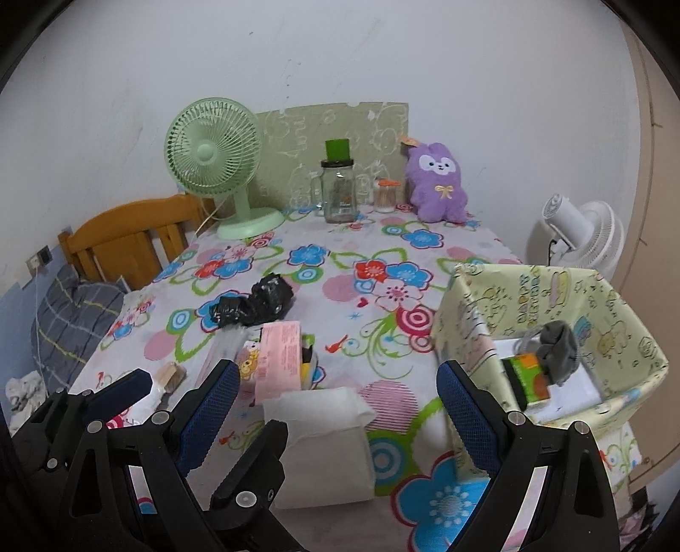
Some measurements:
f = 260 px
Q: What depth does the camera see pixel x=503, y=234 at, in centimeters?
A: Pixel x=503, y=234 lies at roughly 69.3 centimeters from the camera.
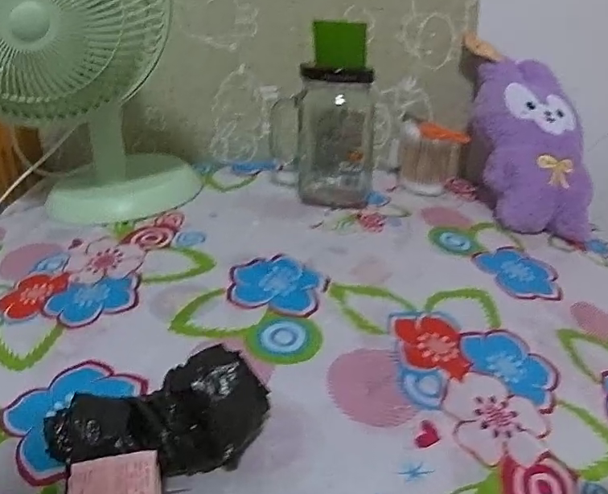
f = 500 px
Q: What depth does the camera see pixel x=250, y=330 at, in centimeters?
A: Pixel x=250, y=330 lies at roughly 31.3 centimeters from the camera.
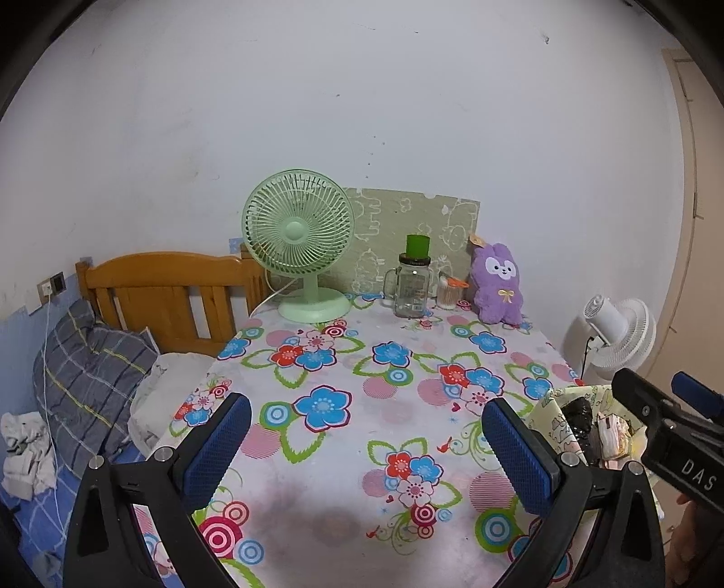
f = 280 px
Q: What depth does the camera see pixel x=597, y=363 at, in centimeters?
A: Pixel x=597, y=363 lies at roughly 64.4 centimeters from the camera.
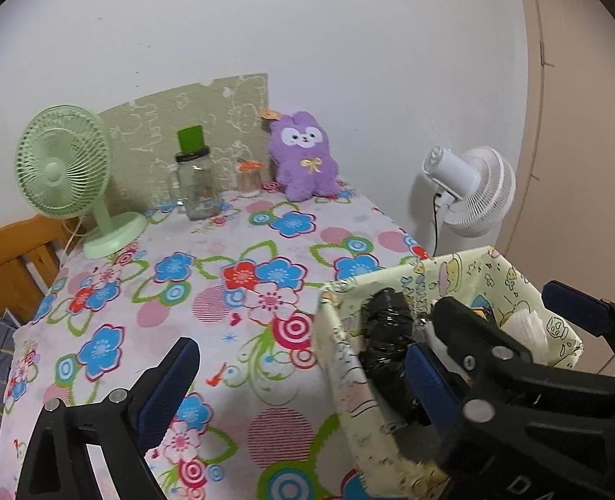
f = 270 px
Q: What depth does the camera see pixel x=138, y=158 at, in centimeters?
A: Pixel x=138, y=158 lies at roughly 51.8 centimeters from the camera.
